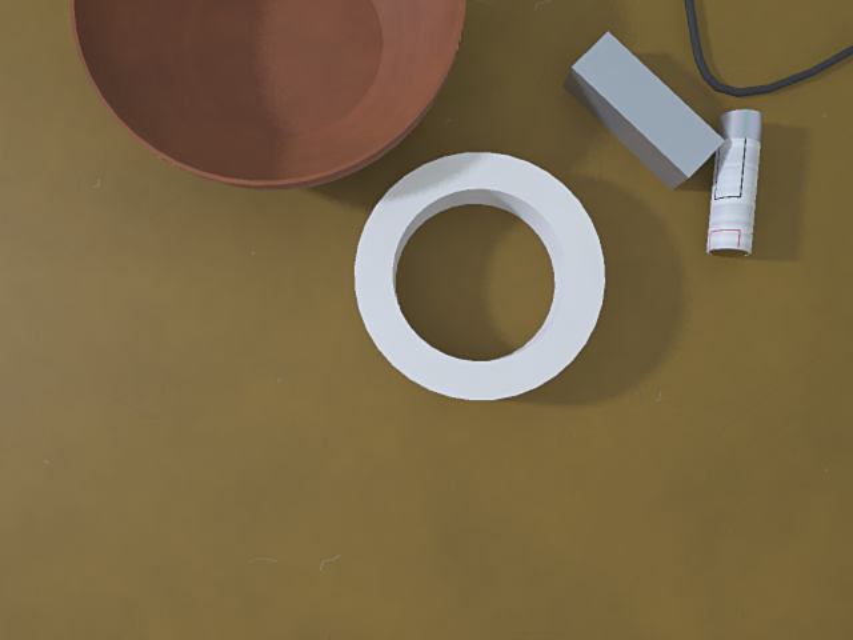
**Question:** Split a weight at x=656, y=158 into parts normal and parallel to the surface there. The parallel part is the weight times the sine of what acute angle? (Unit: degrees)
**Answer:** 89

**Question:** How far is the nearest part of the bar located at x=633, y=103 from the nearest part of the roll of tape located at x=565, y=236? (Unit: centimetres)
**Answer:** 4.4

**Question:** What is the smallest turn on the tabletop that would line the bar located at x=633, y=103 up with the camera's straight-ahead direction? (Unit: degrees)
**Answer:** 44

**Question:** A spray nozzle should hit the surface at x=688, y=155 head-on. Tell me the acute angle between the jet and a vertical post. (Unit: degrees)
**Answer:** 0

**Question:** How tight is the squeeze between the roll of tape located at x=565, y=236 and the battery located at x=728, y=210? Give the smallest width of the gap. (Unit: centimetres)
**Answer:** 5.4

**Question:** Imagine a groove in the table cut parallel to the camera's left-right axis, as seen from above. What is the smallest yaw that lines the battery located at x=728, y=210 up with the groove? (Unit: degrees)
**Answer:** 83

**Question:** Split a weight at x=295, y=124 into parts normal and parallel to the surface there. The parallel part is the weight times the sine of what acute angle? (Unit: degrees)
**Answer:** 0

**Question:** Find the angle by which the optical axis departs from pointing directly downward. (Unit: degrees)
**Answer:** 5

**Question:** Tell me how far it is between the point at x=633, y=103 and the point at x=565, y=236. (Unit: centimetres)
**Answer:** 7.1

